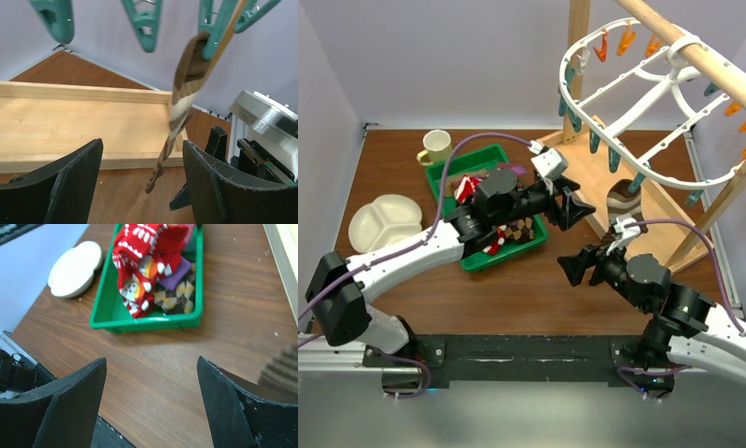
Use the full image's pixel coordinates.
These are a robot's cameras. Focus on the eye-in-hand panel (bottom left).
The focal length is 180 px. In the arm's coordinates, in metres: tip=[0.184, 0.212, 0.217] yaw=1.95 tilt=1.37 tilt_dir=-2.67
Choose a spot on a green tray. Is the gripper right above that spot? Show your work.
Green tray: at (139, 323)
Going straight down, the gripper lands at: (198, 398)
Gap right in the picture ≈ -0.084 m
Gap up in the picture ≈ 0.134 m
Picture right, in the arm's axes = (cos(yaw), sin(yaw)) = (cos(1.95), sin(1.95)) = (-0.370, 0.929)
Picture up, in the arm's axes = (-sin(yaw), cos(yaw)) = (-0.929, -0.370)
Move = gap right * picture right + gap up * picture up = -0.084 * (-0.370, 0.929) + 0.134 * (-0.929, -0.370) = (-0.093, -0.128) m
Target = tip + move = (0.184, 0.212) + (-0.093, -0.128) = (0.091, 0.084) m
Length of the move = sqrt((-0.093)^2 + (-0.128)^2) = 0.158 m
Lined up (within 0.02 m)? 0.158 >= 0.02, so no
